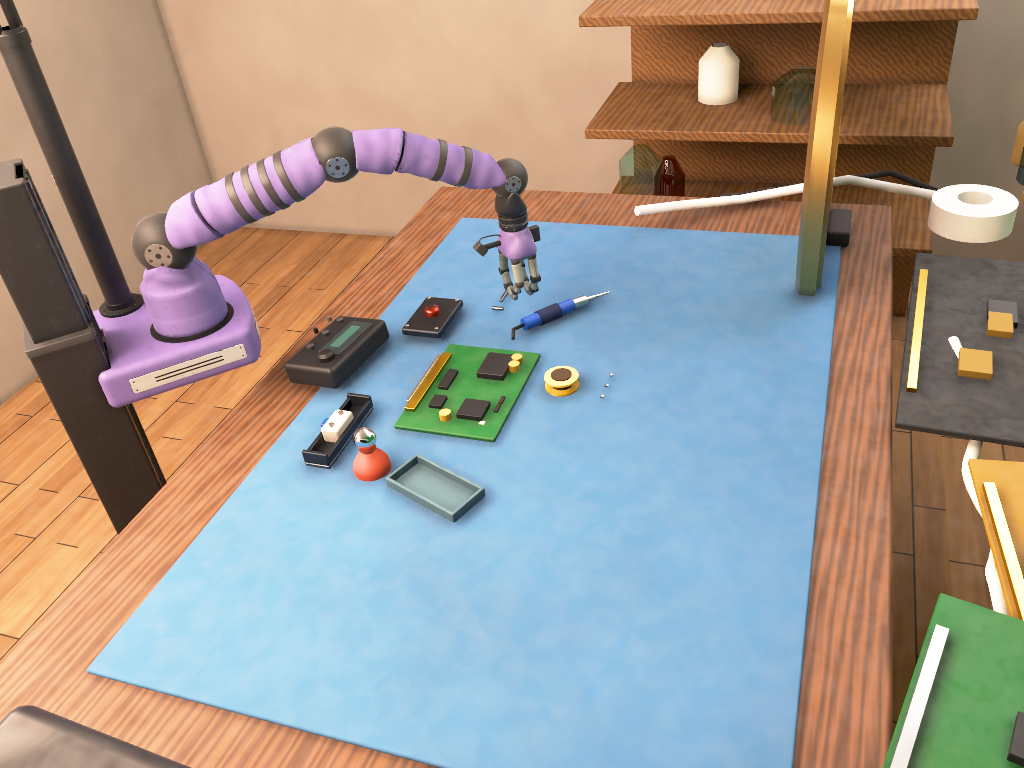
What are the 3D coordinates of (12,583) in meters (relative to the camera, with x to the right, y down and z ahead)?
(-1.395, 0.557, 2.489)

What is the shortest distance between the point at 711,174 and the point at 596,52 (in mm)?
668

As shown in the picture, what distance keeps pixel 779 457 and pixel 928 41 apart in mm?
1753

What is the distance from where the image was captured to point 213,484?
158.9cm

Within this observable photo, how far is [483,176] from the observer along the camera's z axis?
5.506 feet

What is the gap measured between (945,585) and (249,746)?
171.7 centimetres

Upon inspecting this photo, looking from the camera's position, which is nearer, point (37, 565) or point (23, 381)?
point (37, 565)

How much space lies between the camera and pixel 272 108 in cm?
386.8

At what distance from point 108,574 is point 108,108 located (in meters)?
2.73

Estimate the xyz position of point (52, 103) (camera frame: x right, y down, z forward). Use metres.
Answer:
(-0.829, -0.506, 1.608)

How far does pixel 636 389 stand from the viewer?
1.68m

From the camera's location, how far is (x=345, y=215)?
407.6 cm

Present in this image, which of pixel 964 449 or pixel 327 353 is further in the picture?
pixel 964 449

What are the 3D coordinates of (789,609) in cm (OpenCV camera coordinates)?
(38.3, 31.1, 123.0)

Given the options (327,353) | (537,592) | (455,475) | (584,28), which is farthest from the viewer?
(584,28)

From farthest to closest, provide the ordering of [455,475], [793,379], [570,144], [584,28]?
[570,144] > [584,28] > [793,379] > [455,475]

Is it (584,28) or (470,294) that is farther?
(584,28)

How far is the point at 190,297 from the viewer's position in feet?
5.51

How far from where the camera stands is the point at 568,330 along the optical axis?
1869mm

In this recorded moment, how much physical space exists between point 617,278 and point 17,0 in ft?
8.24

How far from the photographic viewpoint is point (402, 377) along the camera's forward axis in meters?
1.79

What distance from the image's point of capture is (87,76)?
11.306ft

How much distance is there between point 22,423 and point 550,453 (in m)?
2.38
